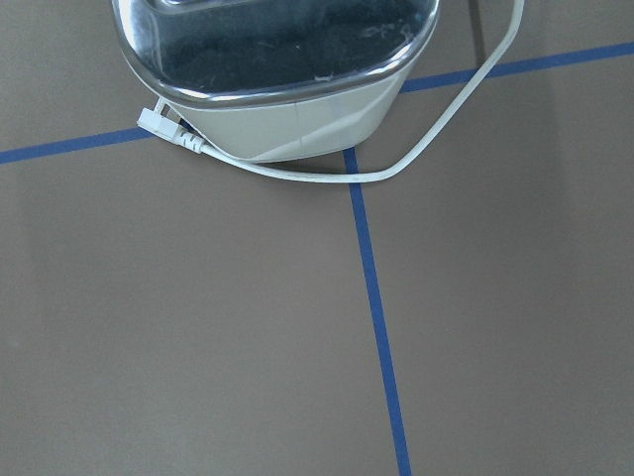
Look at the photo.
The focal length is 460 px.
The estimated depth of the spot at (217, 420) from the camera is 389mm.
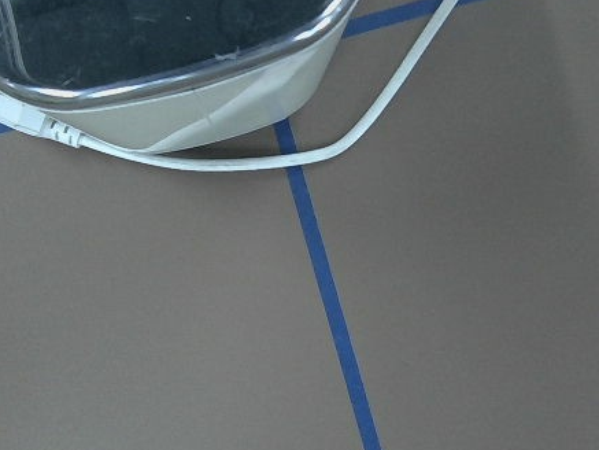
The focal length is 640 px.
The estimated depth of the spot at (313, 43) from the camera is 217mm.
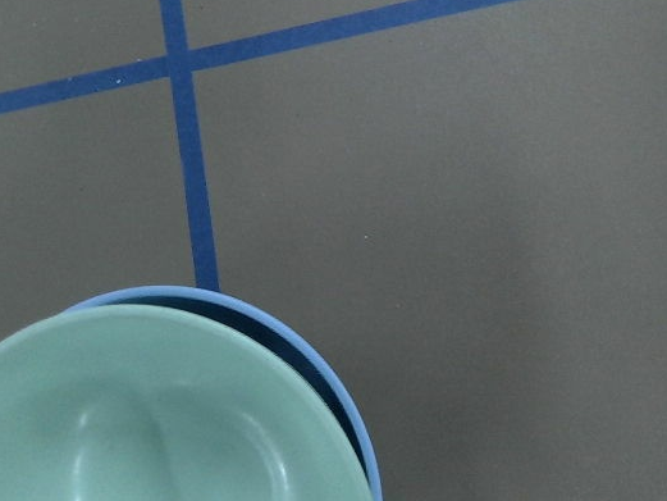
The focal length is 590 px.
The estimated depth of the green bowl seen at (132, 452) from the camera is 202mm.
